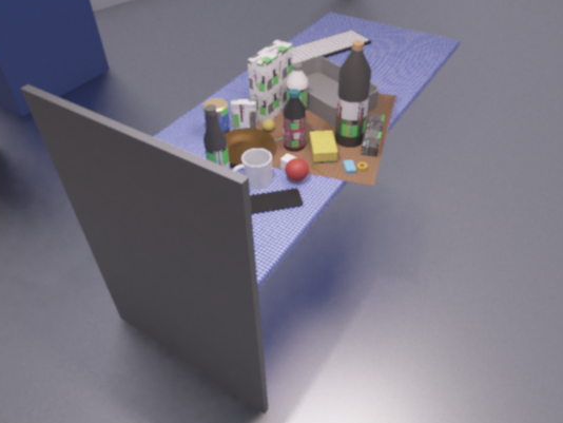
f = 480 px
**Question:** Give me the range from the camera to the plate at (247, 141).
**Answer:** 1.44 m.

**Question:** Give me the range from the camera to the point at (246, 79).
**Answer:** 1.73 m.

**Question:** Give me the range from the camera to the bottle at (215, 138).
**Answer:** 1.21 m.

